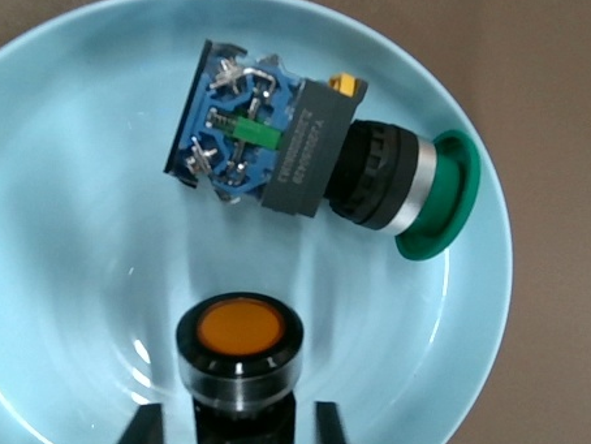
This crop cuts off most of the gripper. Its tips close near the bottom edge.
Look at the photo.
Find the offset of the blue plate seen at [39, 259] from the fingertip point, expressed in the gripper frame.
59 millimetres to the left; 57 millimetres up; 9 millimetres back
